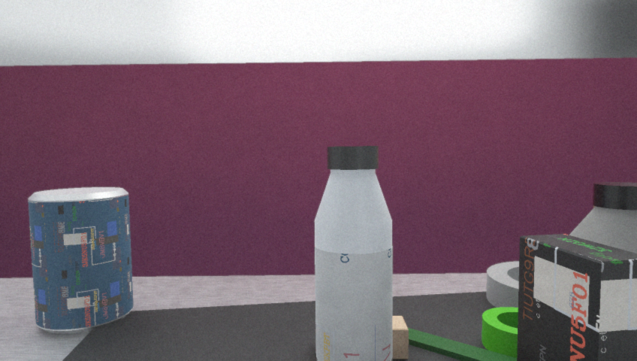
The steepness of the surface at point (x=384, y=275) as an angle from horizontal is 90°.
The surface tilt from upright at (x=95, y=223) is 0°.
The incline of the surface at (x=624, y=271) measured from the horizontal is 90°.
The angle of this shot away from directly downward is 86°.
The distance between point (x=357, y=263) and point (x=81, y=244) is 22.8 centimetres.
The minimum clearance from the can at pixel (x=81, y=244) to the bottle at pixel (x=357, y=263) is 18.8 centimetres.
